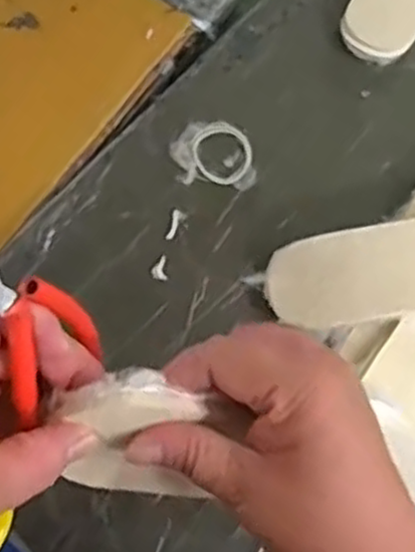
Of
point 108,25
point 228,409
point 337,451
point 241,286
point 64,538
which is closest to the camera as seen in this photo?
point 337,451

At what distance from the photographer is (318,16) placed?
0.636m

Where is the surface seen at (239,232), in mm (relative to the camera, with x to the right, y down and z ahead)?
(26, -35, 587)

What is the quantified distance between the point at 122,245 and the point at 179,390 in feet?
0.944

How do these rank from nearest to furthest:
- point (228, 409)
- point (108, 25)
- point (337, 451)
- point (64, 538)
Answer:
point (337, 451) → point (228, 409) → point (64, 538) → point (108, 25)

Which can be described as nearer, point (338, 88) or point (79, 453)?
point (79, 453)

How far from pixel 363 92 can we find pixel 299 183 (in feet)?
0.341

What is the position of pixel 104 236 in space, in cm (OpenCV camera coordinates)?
(-8.1, -3.2, 58.3)

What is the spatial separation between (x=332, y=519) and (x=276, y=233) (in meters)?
0.323

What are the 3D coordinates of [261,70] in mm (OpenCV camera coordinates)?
(47, -178, 625)

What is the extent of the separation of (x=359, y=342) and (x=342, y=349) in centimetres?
1.3

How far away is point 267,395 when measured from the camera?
0.954 ft

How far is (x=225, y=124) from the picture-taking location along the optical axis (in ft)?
1.986

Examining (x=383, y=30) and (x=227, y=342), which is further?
(x=383, y=30)

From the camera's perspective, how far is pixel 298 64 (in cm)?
62.8

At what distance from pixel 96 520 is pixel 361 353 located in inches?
8.36

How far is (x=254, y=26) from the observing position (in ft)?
2.081

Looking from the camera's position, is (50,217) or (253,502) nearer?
(253,502)

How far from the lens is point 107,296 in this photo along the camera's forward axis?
1.885 ft

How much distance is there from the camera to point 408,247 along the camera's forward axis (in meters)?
0.529

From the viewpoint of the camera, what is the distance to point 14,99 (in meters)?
0.655

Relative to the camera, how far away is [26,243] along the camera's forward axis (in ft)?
1.897

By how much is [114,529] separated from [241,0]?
1.569 feet
